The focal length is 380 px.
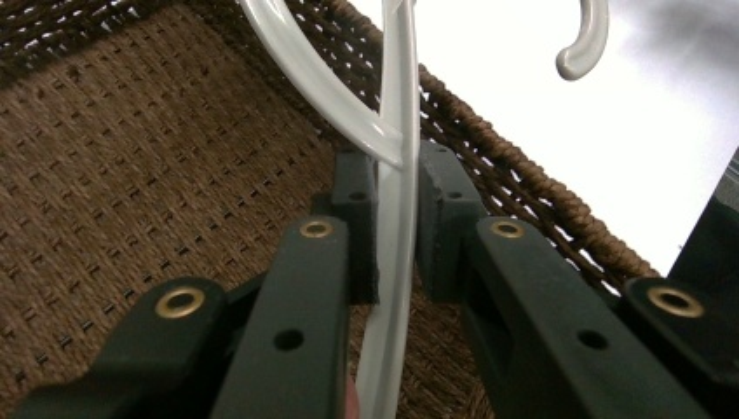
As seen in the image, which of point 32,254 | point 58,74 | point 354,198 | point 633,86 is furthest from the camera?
point 633,86

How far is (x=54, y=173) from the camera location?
0.776 feet

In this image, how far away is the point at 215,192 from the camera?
0.247 meters

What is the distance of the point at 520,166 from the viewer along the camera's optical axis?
5.94 inches

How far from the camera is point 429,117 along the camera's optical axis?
0.567ft

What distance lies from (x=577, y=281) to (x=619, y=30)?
1.416 feet

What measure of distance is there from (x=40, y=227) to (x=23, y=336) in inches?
2.44

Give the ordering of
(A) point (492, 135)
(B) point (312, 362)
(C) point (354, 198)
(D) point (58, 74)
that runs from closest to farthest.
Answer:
(B) point (312, 362)
(C) point (354, 198)
(A) point (492, 135)
(D) point (58, 74)

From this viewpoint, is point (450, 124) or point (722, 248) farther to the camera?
point (722, 248)

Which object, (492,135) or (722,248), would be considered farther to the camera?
(722,248)

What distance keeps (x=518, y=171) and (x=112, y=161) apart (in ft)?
0.809

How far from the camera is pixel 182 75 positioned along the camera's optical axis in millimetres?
277

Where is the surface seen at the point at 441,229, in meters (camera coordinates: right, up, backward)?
(0.017, -0.005, -0.086)

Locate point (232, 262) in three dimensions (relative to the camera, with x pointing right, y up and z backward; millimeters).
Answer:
(-83, -33, -232)

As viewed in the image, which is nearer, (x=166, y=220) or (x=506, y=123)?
(x=166, y=220)

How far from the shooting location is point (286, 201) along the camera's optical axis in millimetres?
253

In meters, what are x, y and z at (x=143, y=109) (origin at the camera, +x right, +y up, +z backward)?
(-0.157, 0.070, -0.263)

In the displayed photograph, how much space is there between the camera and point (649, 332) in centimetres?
6.1

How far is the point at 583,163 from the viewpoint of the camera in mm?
307

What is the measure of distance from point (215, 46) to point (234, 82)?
0.038 m

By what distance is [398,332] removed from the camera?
0.320 ft

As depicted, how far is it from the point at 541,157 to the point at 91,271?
1.056 ft

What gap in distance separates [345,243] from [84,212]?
9.00 inches
